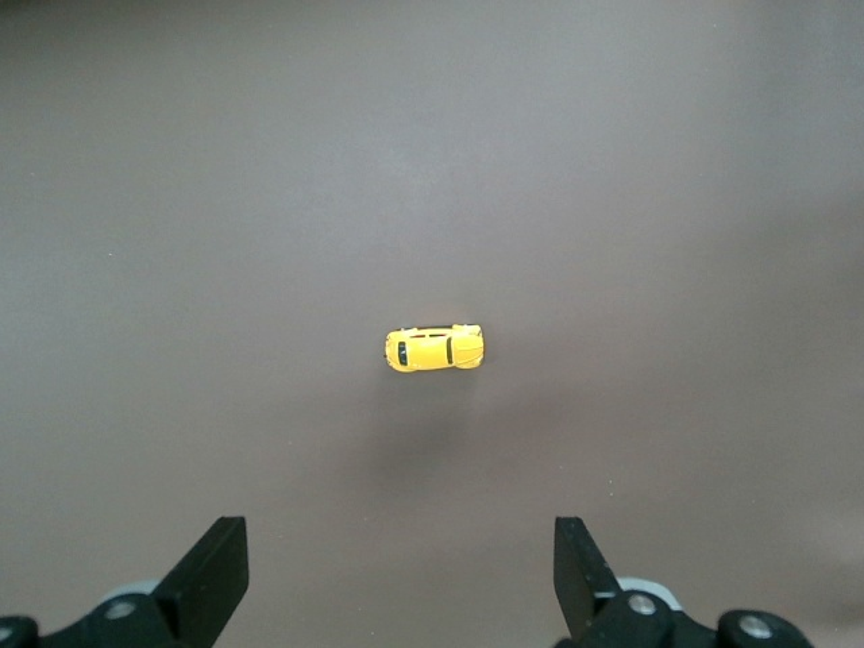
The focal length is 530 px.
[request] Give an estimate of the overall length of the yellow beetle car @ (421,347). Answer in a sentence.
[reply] That's around 10.6 cm.
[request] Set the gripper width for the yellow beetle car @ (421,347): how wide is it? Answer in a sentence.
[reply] That'd be about 4.5 cm.
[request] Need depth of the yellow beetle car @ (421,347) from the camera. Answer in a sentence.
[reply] I'd estimate 54.9 cm.
